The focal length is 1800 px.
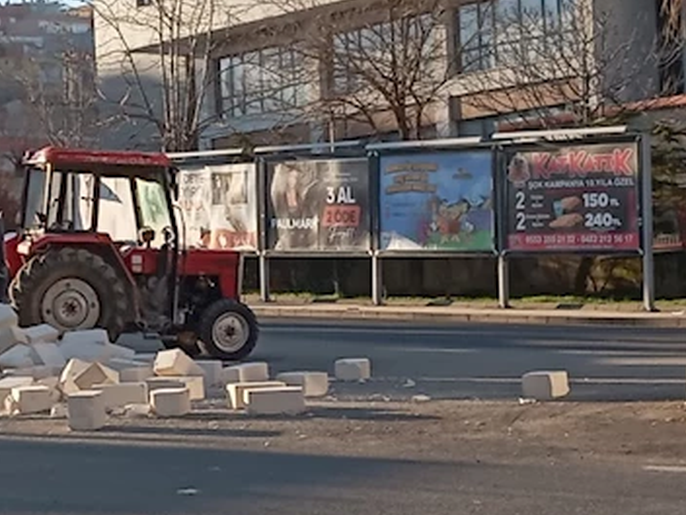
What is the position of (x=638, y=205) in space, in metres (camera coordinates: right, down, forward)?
(4.74, -0.83, 29.09)

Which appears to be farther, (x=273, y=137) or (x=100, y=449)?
(x=273, y=137)

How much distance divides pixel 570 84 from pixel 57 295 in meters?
27.2

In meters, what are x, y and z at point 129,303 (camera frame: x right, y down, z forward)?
(-2.37, 0.51, 19.94)

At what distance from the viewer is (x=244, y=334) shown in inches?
809

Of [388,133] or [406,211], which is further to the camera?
[388,133]

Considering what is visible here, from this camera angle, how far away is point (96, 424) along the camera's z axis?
45.7 ft

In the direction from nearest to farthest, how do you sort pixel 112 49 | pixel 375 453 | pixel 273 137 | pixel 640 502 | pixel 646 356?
pixel 640 502 < pixel 375 453 < pixel 646 356 < pixel 273 137 < pixel 112 49

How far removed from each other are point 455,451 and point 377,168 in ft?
69.3

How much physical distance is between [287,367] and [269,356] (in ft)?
5.63

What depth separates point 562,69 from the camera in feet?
150

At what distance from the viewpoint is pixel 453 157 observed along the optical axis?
1240 inches

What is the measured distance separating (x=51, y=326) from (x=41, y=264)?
1.42 m

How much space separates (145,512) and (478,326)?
18.6 m

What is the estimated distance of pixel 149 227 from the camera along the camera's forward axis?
20793 mm

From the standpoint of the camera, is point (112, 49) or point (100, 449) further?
point (112, 49)

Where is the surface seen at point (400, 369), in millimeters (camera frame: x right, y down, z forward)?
(600, 1171, 18846)

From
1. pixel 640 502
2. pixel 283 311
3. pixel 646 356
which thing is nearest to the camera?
pixel 640 502

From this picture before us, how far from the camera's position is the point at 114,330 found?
20.0 m

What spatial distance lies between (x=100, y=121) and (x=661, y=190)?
22.9m

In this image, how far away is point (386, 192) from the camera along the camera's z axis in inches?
1287

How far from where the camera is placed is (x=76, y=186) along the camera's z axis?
20.6 meters

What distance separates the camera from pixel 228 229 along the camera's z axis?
3549 cm
